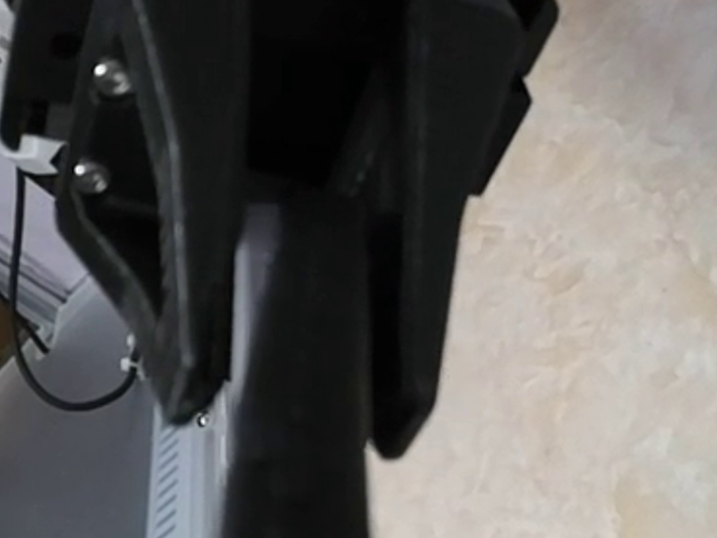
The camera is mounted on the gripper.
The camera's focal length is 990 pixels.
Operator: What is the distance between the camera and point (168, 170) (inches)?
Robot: 5.2
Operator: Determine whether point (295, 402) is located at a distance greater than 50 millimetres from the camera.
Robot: yep
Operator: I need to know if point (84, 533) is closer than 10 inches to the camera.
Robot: nope
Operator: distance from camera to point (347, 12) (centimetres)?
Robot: 17.0
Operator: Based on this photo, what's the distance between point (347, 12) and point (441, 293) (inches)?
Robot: 2.3
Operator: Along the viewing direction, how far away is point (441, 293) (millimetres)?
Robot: 141
